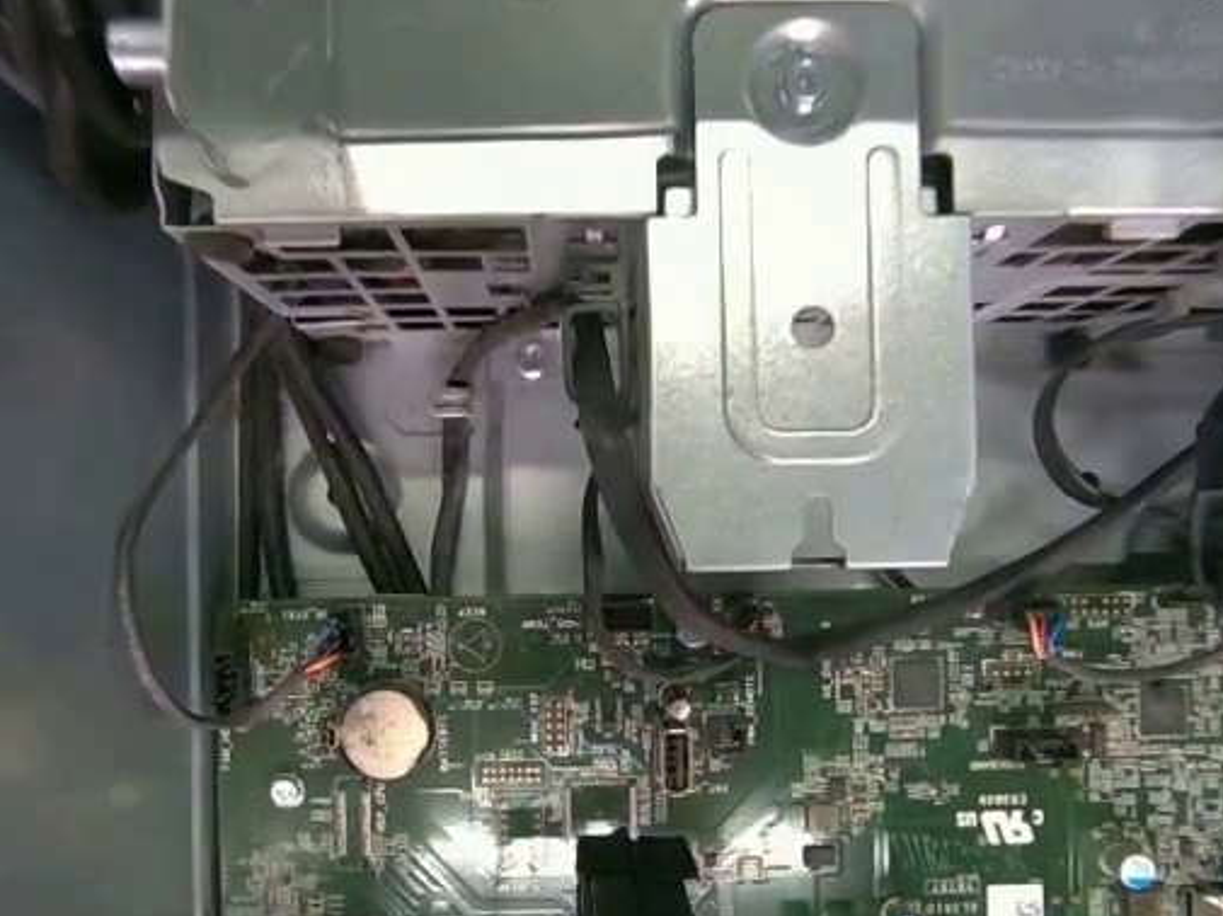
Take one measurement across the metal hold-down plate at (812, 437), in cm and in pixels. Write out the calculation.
Actual size ≈ 4.8 cm
Edges: (646, 276), (966, 268)
Size in the image = √((966 - 646)² + (276 - 268)²) = 320 px
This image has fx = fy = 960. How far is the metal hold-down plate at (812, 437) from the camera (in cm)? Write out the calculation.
Depth = focal length · actual size / size in the image = 960 · 4.8 / 320 = 14.4 cm
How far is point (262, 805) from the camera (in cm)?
22.2
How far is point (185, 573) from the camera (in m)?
0.21
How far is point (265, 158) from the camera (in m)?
0.14
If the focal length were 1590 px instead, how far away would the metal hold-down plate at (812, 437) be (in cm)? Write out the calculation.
Depth = focal length · actual size / size in the image = 1590 · 4.8 / 320 = 23.9 cm
